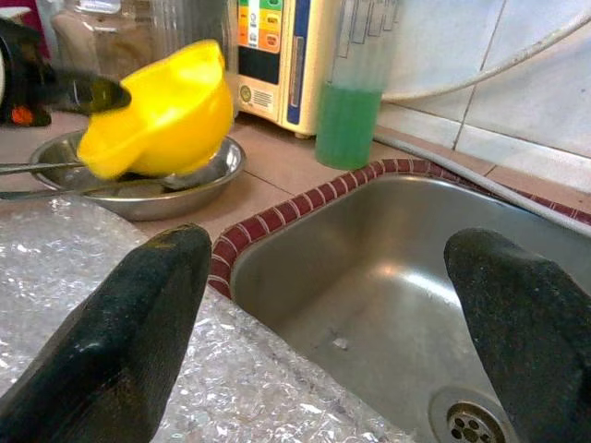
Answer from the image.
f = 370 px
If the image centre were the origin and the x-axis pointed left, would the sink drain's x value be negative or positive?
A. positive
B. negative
B. negative
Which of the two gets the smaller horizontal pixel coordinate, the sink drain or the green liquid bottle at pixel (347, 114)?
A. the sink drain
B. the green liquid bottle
B. the green liquid bottle
